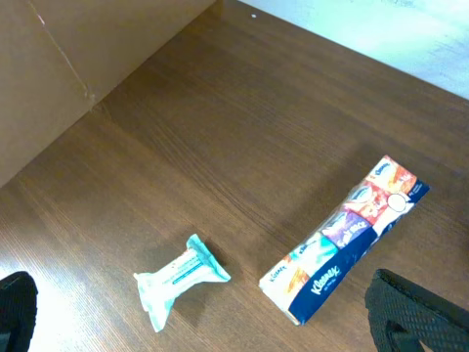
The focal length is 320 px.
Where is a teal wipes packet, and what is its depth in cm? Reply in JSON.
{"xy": [194, 268], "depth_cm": 43.7}
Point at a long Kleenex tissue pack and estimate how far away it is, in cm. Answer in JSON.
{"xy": [303, 279], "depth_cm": 40.3}
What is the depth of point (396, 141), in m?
0.539
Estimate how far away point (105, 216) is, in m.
0.540
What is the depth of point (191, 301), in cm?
46.3
